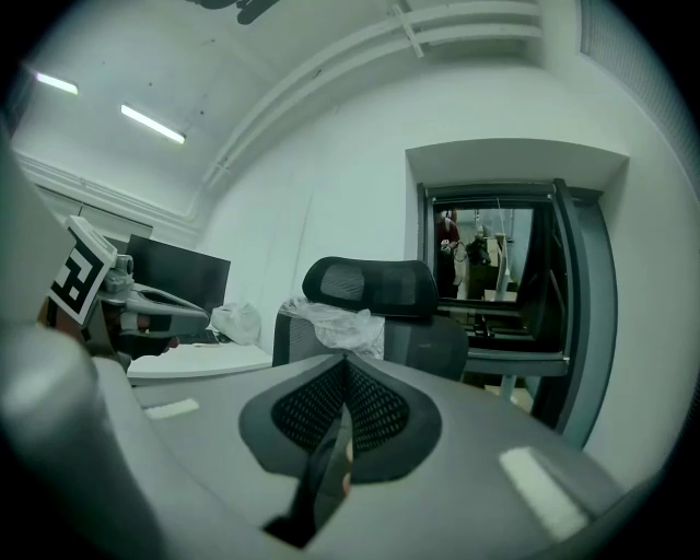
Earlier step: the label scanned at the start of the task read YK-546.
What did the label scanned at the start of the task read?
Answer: The label read YK-546.
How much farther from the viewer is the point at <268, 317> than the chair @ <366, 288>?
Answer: In this image, the point at <268, 317> is behind the chair @ <366, 288> by roughly 18 inches.
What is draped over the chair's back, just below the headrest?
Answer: A clear plastic sheet or bag
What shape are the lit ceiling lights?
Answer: Long, thin bars
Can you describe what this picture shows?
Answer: A wide-angle, fisheye view of a white-walled room with an office chair, a desk with a monitor on the left, and a dark-framed window on the right.
